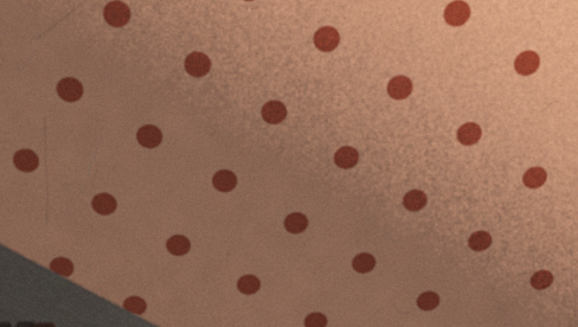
Query: Find the distance between the spot at <289, 34> and the spot at <136, 287>. Answer in inches.
Result: Just about 4.1 inches.
Query: How do the spot at <136, 287> and the spot at <64, 316> compare, which is closer to the camera?
Result: It looks like the spot at <136, 287> is nearer.
Query: Camera-to-spot at <466, 192> range? Answer in inches.
Result: I'd say 12.2 inches.
Query: What is the depth value of the spot at <554, 14>? Answer in inches.
Result: Approximately 11.3 inches.
Query: The spot at <289, 34> — depth? Answer in inches.
Result: About 11.2 inches.
Query: What is the Euclidean distance between the spot at <64, 316> and the spot at <348, 225>? Answer in inches.
Result: roughly 21.5 inches
Query: How far into the scene is the spot at <348, 225>, counting from the camera? Answer in inches.
Result: It's 12.3 inches away.
Query: What distance separates the spot at <85, 45> from the camera? Answer in inches.
Result: Depth: 11.0 inches.
